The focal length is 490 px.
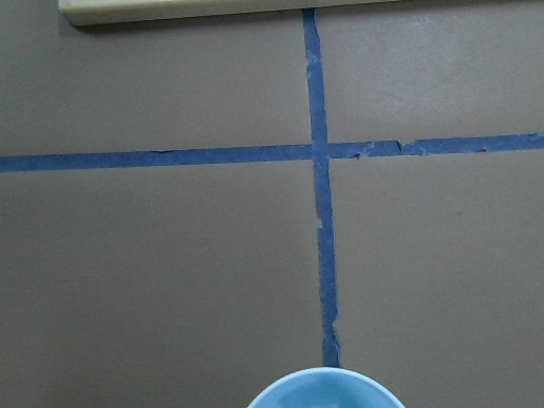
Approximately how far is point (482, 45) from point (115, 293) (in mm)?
270

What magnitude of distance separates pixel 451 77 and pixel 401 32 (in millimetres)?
43

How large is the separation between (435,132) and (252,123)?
0.367 feet

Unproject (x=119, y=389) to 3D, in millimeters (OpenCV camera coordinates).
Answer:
(-84, 102, 270)

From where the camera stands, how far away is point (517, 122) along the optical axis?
29.5cm

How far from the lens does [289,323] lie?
27.4cm

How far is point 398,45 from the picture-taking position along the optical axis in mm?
309

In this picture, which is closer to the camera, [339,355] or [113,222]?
[339,355]

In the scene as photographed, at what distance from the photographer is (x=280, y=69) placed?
30.8cm

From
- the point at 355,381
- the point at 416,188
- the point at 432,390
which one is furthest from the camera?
the point at 416,188

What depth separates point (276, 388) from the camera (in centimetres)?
19.6

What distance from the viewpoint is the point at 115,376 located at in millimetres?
272

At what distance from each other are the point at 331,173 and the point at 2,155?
200mm

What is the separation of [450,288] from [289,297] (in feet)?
0.301

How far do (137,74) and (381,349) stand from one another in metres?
0.222

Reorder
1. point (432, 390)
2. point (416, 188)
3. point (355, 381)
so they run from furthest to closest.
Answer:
point (416, 188), point (432, 390), point (355, 381)

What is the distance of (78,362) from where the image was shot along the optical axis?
27.4 centimetres

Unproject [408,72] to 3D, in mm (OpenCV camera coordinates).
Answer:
(85, -82, 305)

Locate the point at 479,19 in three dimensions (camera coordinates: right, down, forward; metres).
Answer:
(0.133, -0.118, 0.311)

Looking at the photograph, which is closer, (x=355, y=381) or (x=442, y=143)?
(x=355, y=381)

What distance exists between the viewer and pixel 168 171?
0.296 m

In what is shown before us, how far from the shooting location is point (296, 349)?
0.889ft

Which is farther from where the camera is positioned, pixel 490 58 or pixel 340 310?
pixel 490 58
